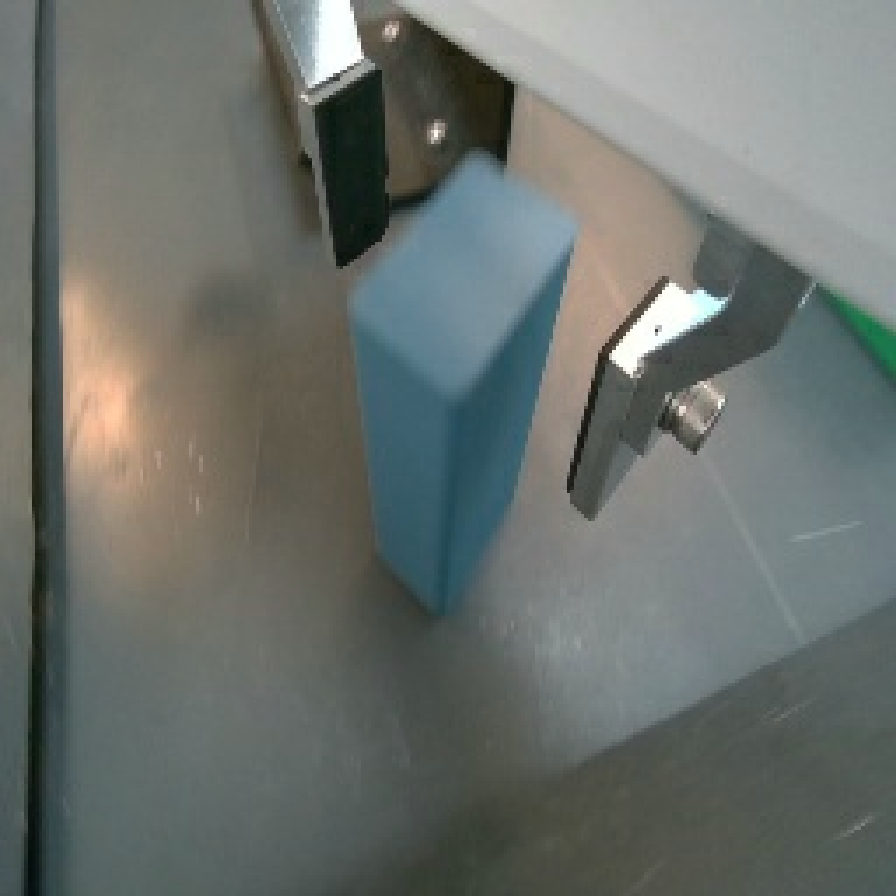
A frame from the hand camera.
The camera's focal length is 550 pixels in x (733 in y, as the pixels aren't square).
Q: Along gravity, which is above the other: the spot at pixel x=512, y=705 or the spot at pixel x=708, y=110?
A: spot at pixel x=708, y=110
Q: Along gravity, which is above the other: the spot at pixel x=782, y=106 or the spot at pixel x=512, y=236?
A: spot at pixel x=782, y=106
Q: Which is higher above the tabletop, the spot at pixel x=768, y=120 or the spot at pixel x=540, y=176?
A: spot at pixel x=768, y=120
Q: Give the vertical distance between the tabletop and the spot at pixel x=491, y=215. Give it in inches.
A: 4
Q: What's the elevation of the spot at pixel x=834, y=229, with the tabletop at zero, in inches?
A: 6
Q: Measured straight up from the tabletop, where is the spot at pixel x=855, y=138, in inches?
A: 6
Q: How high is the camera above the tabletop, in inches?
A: 7
